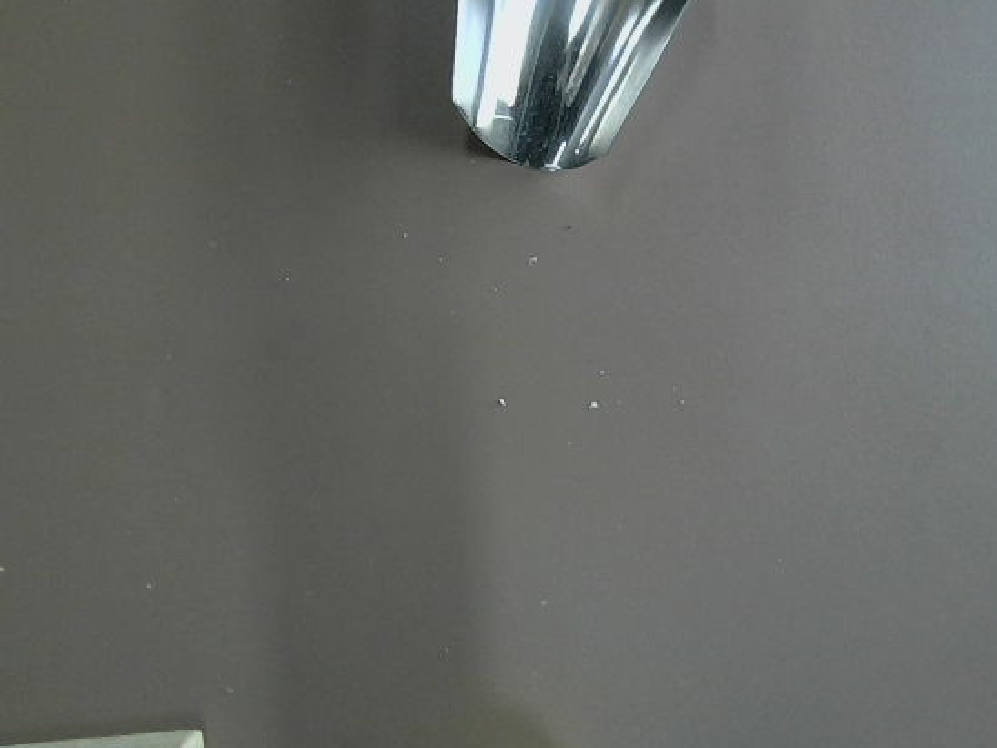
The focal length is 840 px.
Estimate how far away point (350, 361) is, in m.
0.363
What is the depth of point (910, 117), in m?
0.360
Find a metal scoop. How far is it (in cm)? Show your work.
Position in the image: (574, 11)
Opposite edges: (455, 12), (677, 25)
Span in pixels = √((677 - 455)² + (25 - 12)²) = 222 px
Actual span ≈ 8.8 cm
Depth = focal length × actual span / span in pixels = 840 × 8.8 / 222 = 33.3 cm
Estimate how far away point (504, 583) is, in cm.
36.1
